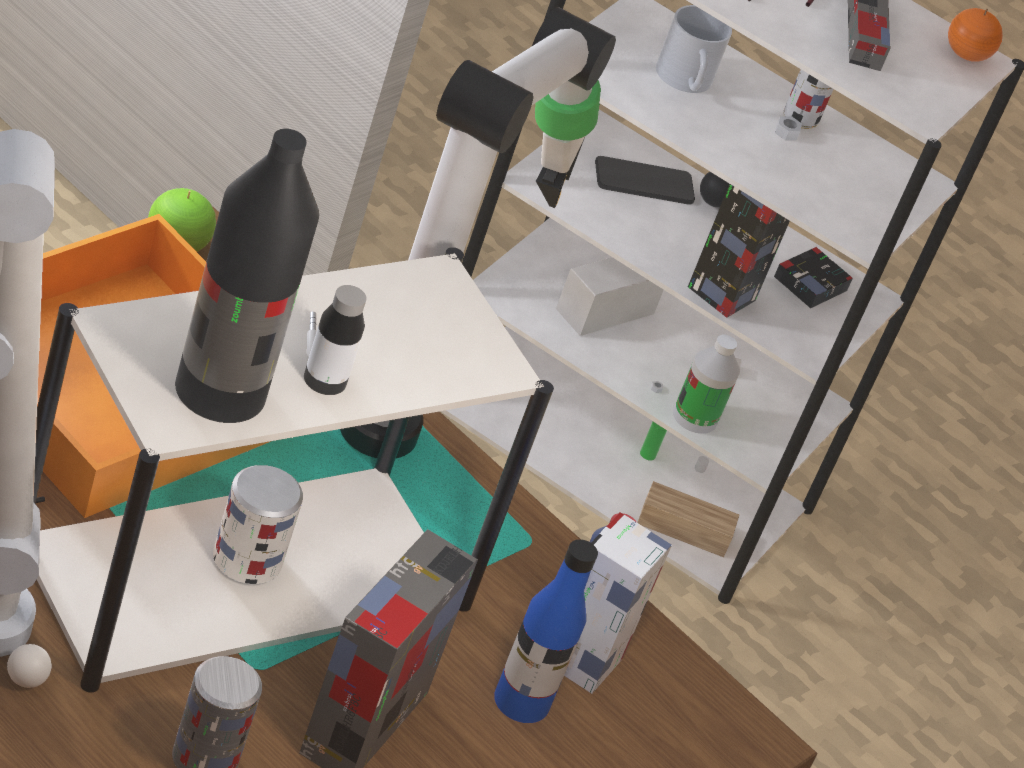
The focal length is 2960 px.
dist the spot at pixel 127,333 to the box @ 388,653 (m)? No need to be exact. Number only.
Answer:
0.4
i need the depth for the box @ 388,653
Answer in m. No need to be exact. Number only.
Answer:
2.8
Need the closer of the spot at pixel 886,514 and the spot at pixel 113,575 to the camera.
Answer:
spot at pixel 113,575
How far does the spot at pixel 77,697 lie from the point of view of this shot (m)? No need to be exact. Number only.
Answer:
2.9
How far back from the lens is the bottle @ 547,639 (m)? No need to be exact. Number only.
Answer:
3.0
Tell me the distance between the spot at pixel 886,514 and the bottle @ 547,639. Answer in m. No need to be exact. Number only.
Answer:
1.7
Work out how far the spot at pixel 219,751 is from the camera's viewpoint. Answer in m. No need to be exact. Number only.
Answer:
2.8
